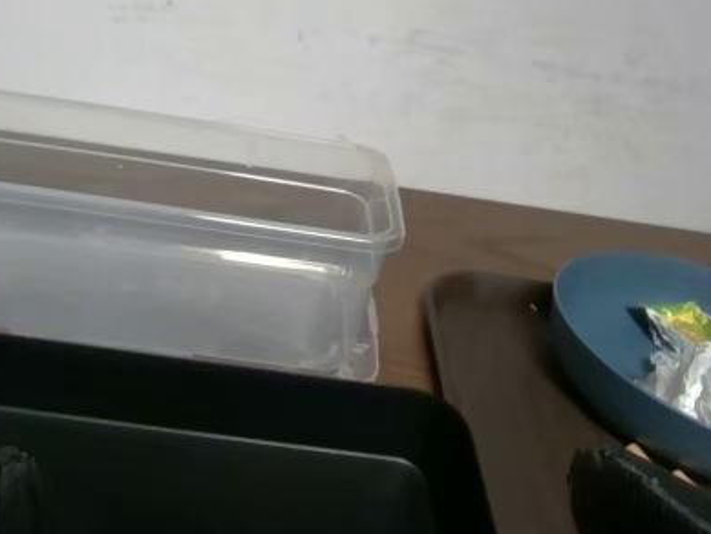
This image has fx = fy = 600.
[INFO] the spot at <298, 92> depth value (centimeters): 57
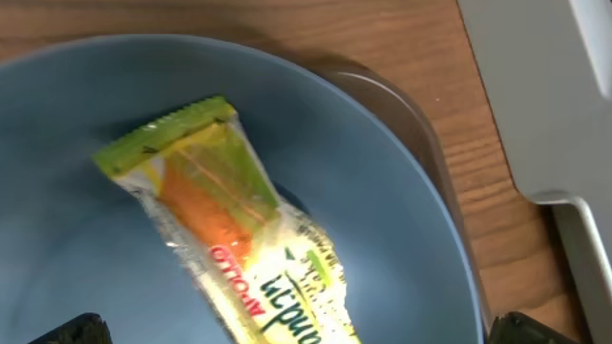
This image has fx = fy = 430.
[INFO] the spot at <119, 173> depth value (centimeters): 15
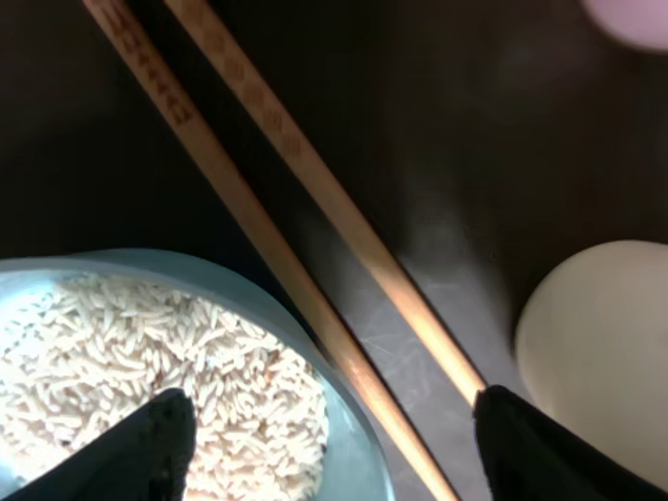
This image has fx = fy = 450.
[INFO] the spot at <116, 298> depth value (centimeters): 11
